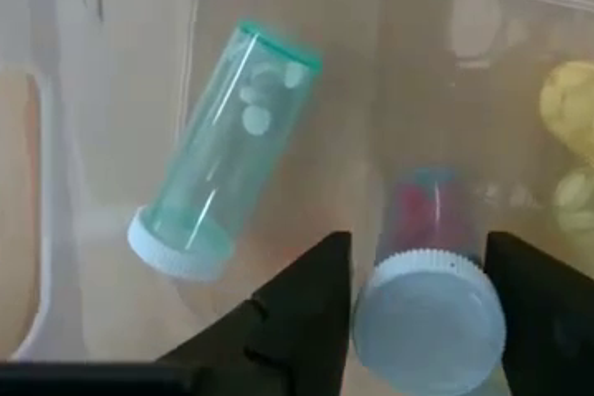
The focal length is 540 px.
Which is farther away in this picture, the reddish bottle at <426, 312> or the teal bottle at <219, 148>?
teal bottle

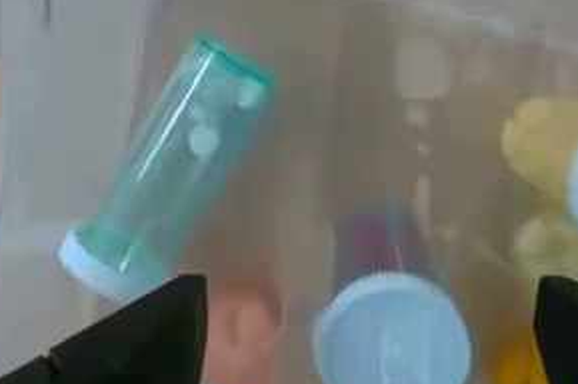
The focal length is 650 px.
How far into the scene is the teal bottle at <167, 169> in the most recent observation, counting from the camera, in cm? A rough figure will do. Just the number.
16

